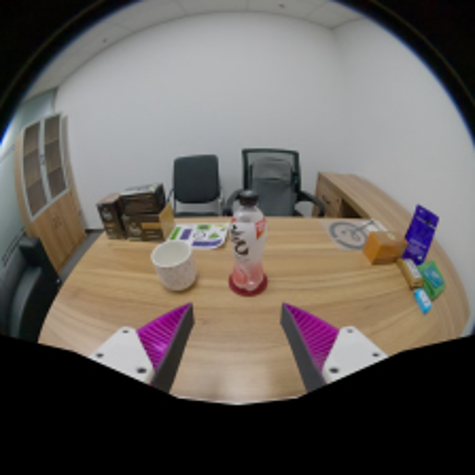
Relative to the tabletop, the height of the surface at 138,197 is 16 cm.
